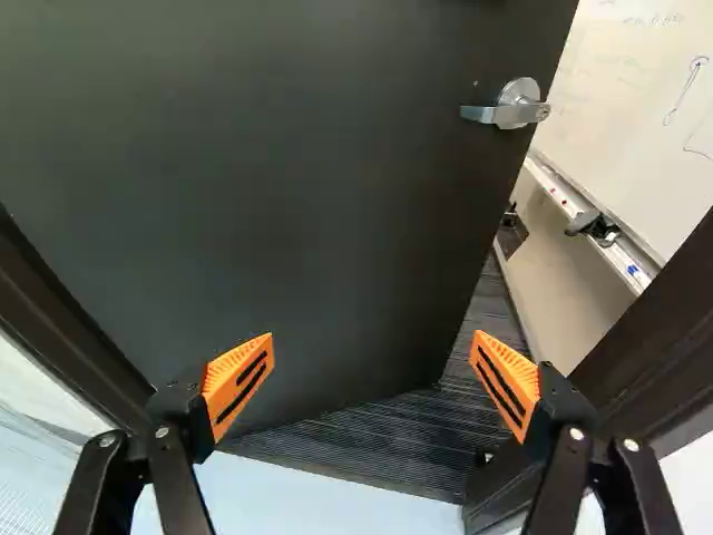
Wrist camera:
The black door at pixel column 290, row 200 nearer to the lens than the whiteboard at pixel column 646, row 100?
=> Yep
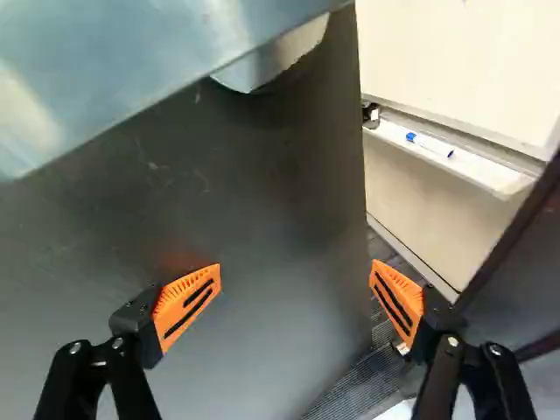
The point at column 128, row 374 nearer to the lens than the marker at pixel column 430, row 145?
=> Yep
